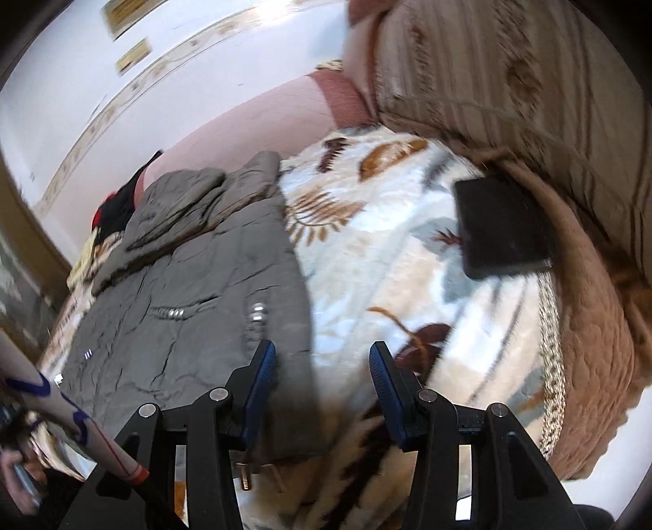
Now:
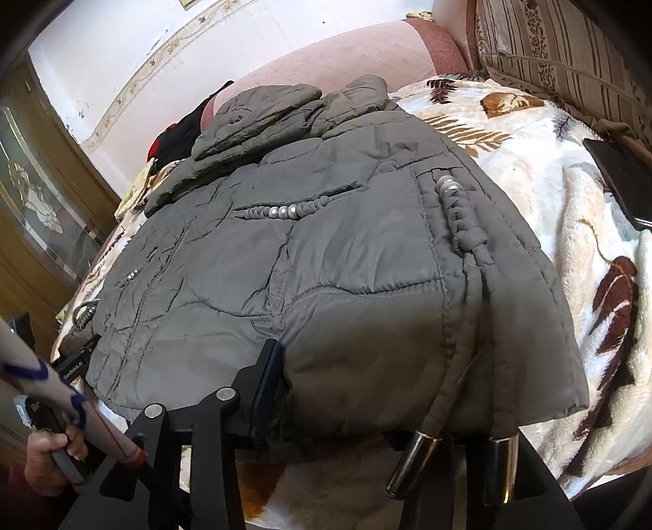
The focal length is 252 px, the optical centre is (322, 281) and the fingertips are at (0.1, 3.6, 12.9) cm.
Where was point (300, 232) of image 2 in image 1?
[183, 334]
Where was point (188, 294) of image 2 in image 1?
[125, 378]
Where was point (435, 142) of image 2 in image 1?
[270, 251]
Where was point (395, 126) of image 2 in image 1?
[252, 229]
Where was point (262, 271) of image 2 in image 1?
[162, 362]
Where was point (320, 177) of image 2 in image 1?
[200, 282]
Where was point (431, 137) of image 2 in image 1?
[271, 244]
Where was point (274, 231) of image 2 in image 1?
[171, 331]
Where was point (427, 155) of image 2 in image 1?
[259, 269]
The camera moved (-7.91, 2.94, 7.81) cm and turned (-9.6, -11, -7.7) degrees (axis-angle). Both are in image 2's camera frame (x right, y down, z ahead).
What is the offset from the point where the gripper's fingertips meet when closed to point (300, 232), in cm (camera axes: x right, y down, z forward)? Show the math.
Same point in image 1: (183, 334)
Lens distortion: too large to triangulate
Depth ≈ 14.9 cm
Right of the camera = (x - centre x) * depth / focal length = (300 - 322) * 14.9 / 252 = -1.3 cm
Down from the camera = (y - centre y) * depth / focal length = (232 - 281) * 14.9 / 252 = -2.9 cm
From the fingertips = (right, down, depth) - fingertips = (-1.3, -2.9, 14.9) - (0.1, 3.6, 12.9) = (-1.4, -6.5, 2.0) cm
Between the fingers? no
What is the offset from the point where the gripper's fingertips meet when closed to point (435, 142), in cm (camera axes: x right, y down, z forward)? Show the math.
Same point in image 1: (270, 251)
Lens distortion: too large to triangulate
Depth ≈ 14.3 cm
Right of the camera ≈ 7.9 cm
Down from the camera ≈ -9.7 cm
From the fingertips = (right, down, depth) - fingertips = (7.9, -9.7, 14.3) - (0.1, 3.6, 12.9) = (7.8, -13.3, 1.4) cm
Between the fingers? no
